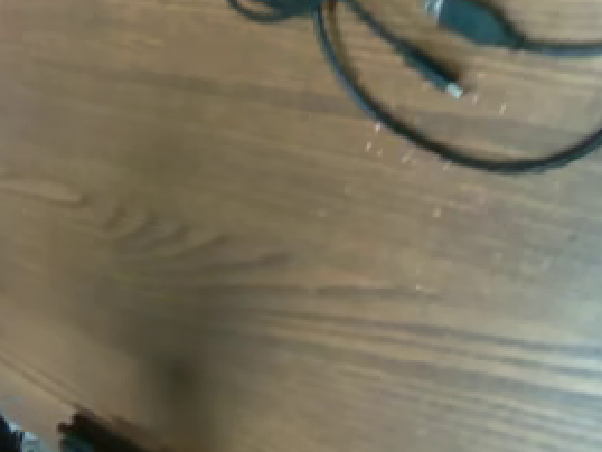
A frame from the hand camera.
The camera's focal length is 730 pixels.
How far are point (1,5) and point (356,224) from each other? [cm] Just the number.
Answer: 30.8
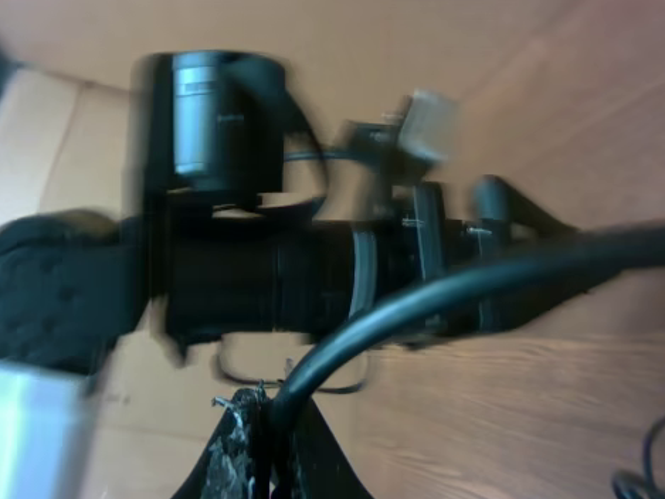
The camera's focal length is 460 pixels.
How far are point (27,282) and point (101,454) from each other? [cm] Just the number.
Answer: 78.2
